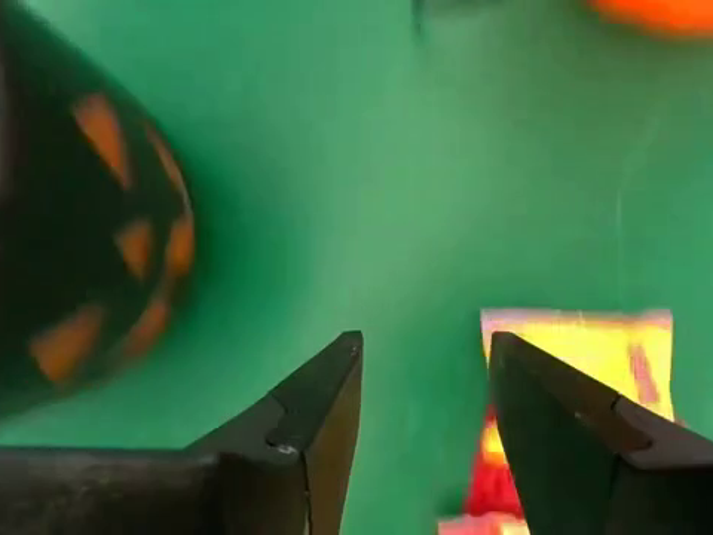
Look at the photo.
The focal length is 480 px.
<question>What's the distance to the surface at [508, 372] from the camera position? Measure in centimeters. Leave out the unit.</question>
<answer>8.9</answer>
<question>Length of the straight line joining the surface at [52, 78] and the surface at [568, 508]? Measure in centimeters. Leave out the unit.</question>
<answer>16.3</answer>
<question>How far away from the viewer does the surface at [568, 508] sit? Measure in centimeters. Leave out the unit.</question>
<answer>6.8</answer>
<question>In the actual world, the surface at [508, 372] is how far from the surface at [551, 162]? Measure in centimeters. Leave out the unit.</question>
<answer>15.9</answer>
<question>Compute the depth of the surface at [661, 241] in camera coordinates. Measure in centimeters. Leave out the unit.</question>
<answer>20.9</answer>
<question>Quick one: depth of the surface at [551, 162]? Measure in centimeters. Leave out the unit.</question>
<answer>21.9</answer>
